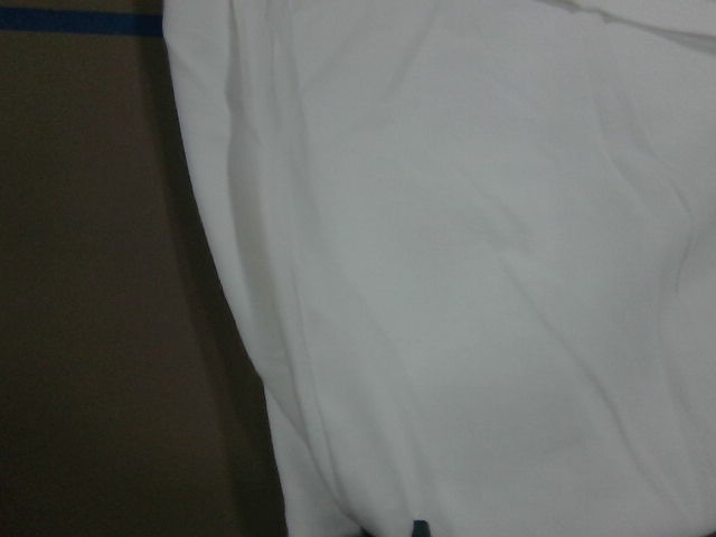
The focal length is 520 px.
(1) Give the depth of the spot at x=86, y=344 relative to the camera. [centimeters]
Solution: about 17 cm
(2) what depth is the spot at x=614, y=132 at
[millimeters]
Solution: about 240 mm
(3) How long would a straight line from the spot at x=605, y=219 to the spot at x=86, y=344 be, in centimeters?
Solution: about 21 cm
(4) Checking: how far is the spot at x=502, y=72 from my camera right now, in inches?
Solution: about 9 in
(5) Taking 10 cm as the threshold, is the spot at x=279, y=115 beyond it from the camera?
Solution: yes
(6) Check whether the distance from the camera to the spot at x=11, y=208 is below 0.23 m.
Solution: yes
